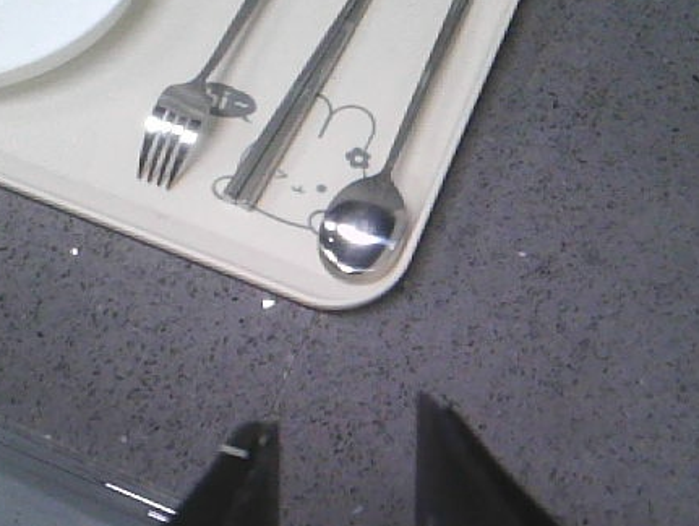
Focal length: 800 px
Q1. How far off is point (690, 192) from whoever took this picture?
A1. about 36.8 cm

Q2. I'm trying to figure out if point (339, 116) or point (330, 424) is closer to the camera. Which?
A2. point (330, 424)

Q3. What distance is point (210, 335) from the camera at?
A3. about 33.3 cm

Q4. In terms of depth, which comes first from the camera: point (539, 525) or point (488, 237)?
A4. point (539, 525)

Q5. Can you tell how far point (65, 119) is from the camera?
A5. about 37.7 cm

